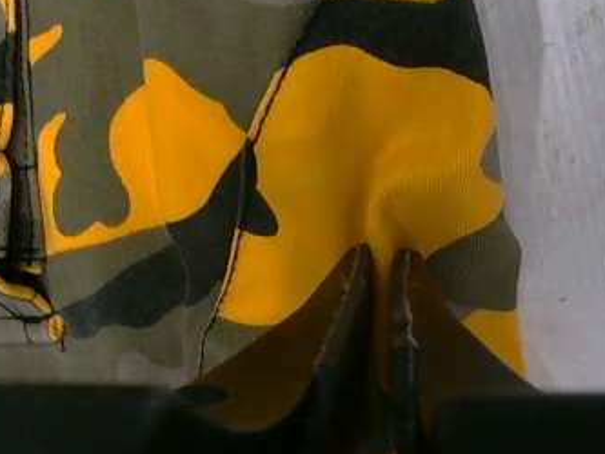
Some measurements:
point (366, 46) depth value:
13 cm
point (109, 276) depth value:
18 cm
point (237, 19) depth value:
14 cm
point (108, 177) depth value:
17 cm
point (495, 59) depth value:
14 cm
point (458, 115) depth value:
13 cm
